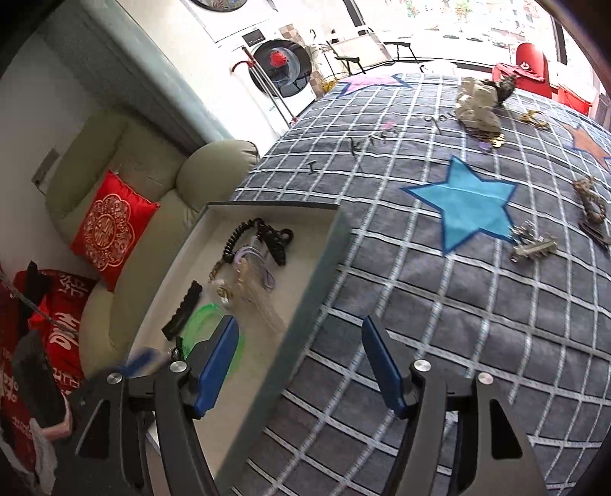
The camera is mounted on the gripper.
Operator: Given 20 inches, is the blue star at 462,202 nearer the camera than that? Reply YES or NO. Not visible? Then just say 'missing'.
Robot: YES.
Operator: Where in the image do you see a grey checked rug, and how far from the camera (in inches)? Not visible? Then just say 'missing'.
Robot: 439,305, 5.9 inches
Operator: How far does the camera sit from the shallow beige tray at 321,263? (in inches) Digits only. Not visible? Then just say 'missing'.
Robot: 7.0
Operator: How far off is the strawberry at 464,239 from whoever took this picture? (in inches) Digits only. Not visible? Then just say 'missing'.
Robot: missing
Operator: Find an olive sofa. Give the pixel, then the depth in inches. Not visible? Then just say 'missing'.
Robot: 153,183, 33.5 inches
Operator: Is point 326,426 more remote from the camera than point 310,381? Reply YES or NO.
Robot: NO.
